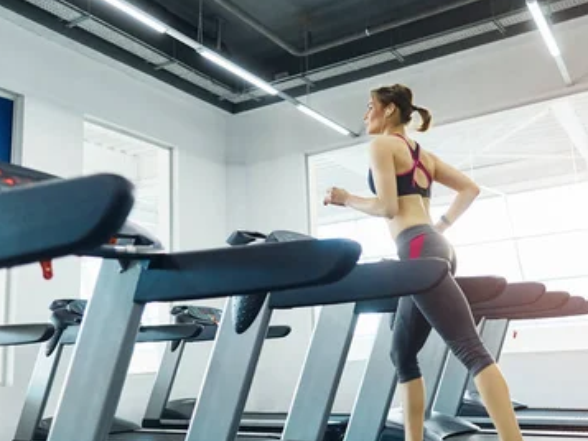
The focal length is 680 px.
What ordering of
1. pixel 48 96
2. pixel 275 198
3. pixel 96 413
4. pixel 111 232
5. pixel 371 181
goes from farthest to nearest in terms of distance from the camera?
pixel 275 198
pixel 48 96
pixel 371 181
pixel 96 413
pixel 111 232

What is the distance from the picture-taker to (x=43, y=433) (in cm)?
429

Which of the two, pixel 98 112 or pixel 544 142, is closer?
pixel 98 112

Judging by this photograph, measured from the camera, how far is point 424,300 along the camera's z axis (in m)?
2.15

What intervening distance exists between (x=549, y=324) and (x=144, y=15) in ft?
26.4

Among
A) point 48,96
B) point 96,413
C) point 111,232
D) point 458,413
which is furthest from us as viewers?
point 48,96

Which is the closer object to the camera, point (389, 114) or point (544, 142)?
point (389, 114)

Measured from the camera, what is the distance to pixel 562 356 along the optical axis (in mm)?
5882

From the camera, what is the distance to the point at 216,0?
5.34 m

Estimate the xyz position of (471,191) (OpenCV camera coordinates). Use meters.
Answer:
(0.74, -0.12, 2.77)

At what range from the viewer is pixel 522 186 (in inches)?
435

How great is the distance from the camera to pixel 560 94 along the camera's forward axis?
577 centimetres

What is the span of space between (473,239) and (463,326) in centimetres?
923

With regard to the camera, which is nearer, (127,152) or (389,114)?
(389,114)

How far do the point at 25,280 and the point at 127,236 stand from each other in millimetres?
4194

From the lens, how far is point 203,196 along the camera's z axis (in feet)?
23.4

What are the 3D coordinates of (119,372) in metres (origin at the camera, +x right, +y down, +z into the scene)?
(-0.37, 0.32, 1.46)

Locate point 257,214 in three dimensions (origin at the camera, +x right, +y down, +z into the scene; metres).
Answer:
(-0.38, -0.06, 7.34)

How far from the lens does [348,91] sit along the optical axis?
698cm

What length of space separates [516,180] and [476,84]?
5209mm

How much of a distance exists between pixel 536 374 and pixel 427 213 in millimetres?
4100

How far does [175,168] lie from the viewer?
6869mm

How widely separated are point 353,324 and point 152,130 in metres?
4.41
